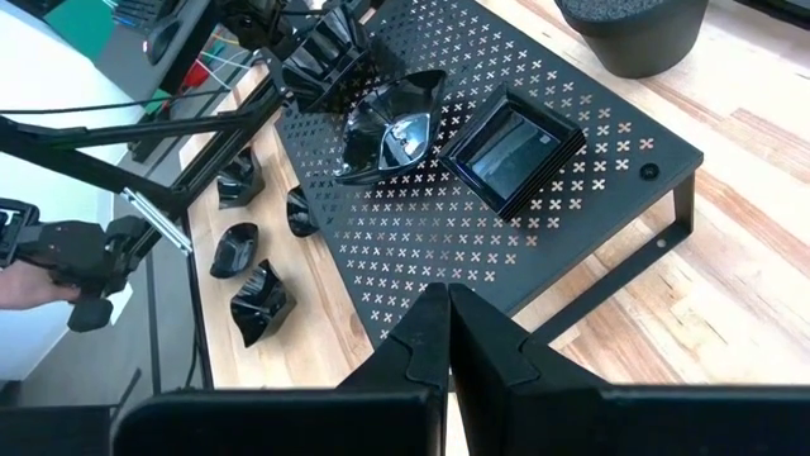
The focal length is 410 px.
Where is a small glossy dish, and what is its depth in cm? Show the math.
Position in the image: (392, 122)
Edge pixels: (379, 181), (403, 77)
Size in pixels = √((403 − 379)² + (181 − 77)²) = 107 px
Actual size ≈ 7.9 cm
Distance from the camera = focal length × actual size ÷ size in pixels = 410 × 7.9 ÷ 107 = 30.3 cm
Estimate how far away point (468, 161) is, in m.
0.254
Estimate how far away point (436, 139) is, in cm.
30.3
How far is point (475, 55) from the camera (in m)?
0.310
